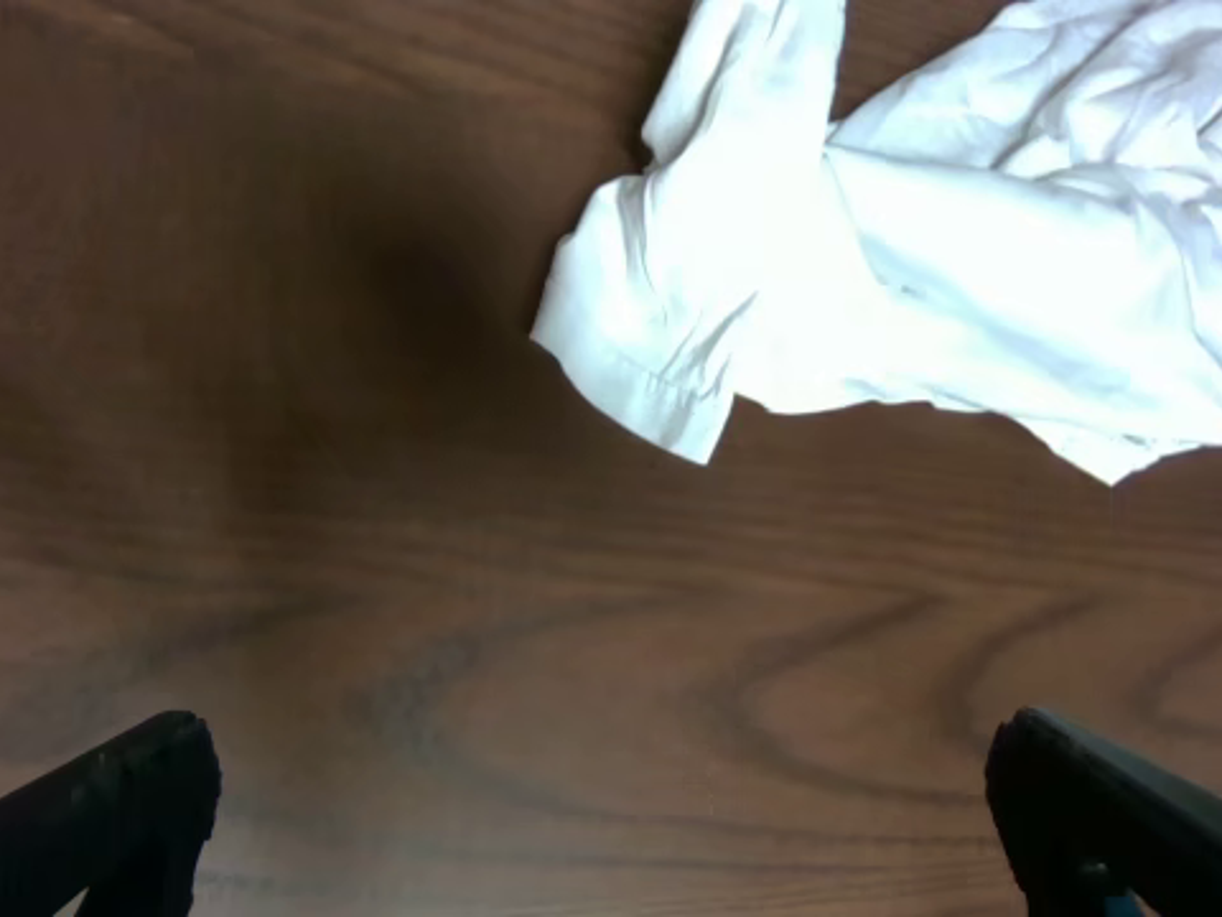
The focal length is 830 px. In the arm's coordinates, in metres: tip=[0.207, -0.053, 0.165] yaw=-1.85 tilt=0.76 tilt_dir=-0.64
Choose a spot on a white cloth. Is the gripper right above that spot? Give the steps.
White cloth: at (1067, 240)
Spot straight below the gripper: (424, 697)
Gap right in the picture ≈ 0.248 m
Gap up in the picture ≈ 0.183 m
Picture right, in the arm's axes = (cos(yaw), sin(yaw)) = (cos(-1.85), sin(-1.85)) = (-0.276, -0.961)
Picture up, in the arm's axes = (-sin(yaw), cos(yaw)) = (0.961, -0.276)
Move = gap right * picture right + gap up * picture up = 0.248 * (-0.276, -0.961) + 0.183 * (0.961, -0.276) = (0.107, -0.289) m
Goal = tip + move = (0.207, -0.053) + (0.107, -0.289) = (0.314, -0.342) m
Distance to move = sqrt(0.107^2 + (-0.289)^2) = 0.308 m
Lined up (within 0.02 m)? 0.308 >= 0.02, so no
